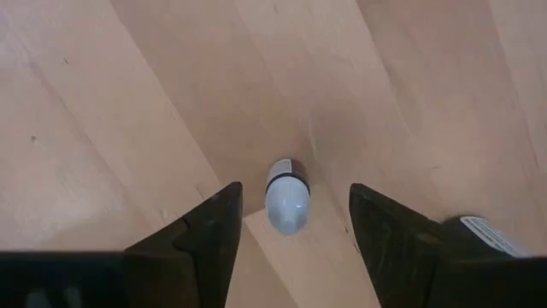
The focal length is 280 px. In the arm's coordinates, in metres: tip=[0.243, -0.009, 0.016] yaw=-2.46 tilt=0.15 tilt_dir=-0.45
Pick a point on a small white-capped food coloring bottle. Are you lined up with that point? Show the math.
Small white-capped food coloring bottle: pixel (286, 203)
Going straight down, the gripper lands at: (300, 202)
Offset right in the picture ~ -0.006 m
Offset up in the picture ~ -0.001 m
Picture right, in the arm's axes = (cos(yaw), sin(yaw)) = (cos(-2.46), sin(-2.46)) = (-0.777, -0.630)
Picture up, in the arm's axes = (-sin(yaw), cos(yaw)) = (0.630, -0.777)
Move = offset right * picture right + offset up * picture up = -0.006 * (-0.777, -0.630) + (-0.001) * (0.630, -0.777) = (0.004, 0.005) m
Goal = tip + move = (0.243, -0.009) + (0.004, 0.005) = (0.247, -0.004) m
Distance to move = sqrt(0.004**2 + 0.005**2) = 0.006 m
Lined up (within 0.02 m)? 0.006 < 0.02, so yes
